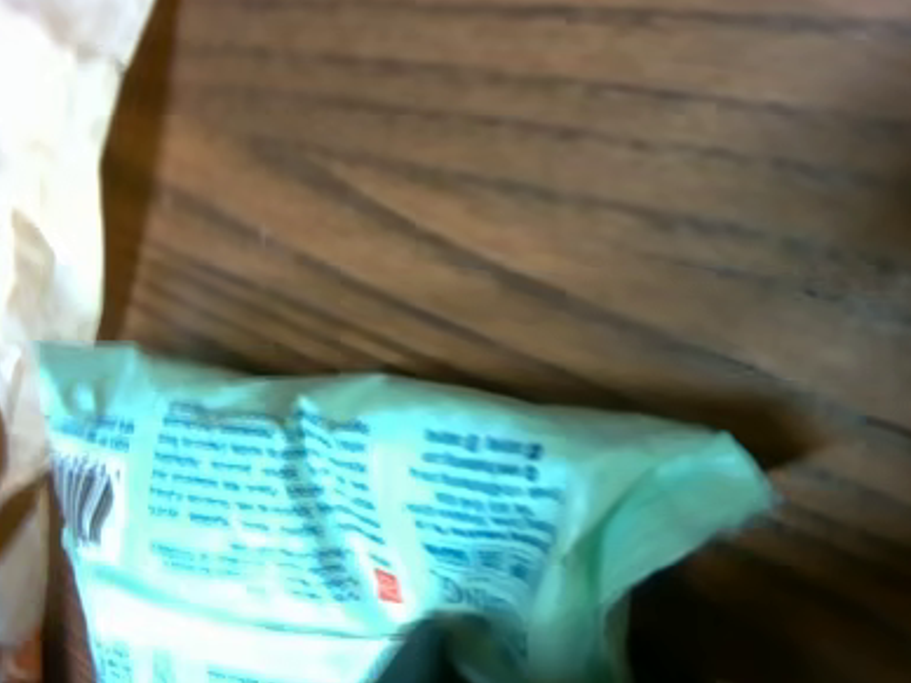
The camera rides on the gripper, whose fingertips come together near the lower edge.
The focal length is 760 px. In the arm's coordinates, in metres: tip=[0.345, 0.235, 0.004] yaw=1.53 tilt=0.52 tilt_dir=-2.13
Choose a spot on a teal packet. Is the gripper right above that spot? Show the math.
Teal packet: at (301, 512)
Where the gripper would land: (557, 663)
Error right in the image ≈ -0.037 m
Error up in the image ≈ 0.016 m
Image right, in the arm's axes = (cos(yaw), sin(yaw)) = (cos(1.53), sin(1.53)) = (0.041, 0.999)
Image up, in the arm's axes = (-sin(yaw), cos(yaw)) = (-0.999, 0.041)
Move = error right × image right + error up × image up = -0.037 × (0.041, 0.999) + 0.016 × (-0.999, 0.041) = (-0.018, -0.036) m
New position = tip + move = (0.345, 0.235) + (-0.018, -0.036) = (0.327, 0.199) m
Distance to move = √((-0.018)² + (-0.036)²) = 0.040 m
Lined up (within 0.02 m)? 0.040 ≥ 0.02, so no
